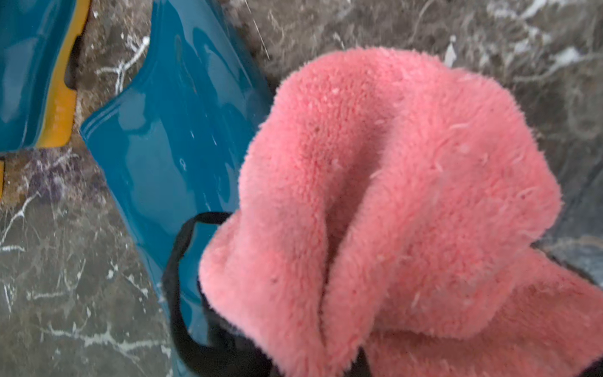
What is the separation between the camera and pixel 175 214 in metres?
0.225

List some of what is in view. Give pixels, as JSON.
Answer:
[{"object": "bunched pink cloth", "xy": [391, 197]}]

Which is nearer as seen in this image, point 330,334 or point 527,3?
point 330,334

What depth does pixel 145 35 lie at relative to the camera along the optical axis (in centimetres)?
26.3

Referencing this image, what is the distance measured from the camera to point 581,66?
11.3 cm

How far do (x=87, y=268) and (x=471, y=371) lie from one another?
1.240ft

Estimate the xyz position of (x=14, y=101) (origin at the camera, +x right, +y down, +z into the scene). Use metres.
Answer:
(-0.280, -0.081, 0.293)

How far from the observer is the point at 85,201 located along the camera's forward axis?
1.087 ft

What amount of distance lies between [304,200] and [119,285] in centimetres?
29.7

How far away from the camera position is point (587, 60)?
4.41 inches

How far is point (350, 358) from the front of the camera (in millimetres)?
75

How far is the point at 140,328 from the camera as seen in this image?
0.959 ft

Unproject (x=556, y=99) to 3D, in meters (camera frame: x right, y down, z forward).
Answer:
(0.116, -0.038, 0.119)

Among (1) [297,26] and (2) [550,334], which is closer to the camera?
(2) [550,334]

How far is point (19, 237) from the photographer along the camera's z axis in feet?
1.391

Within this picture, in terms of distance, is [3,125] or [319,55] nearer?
[319,55]

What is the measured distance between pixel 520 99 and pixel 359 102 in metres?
0.095

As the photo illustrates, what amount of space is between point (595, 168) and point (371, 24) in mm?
127
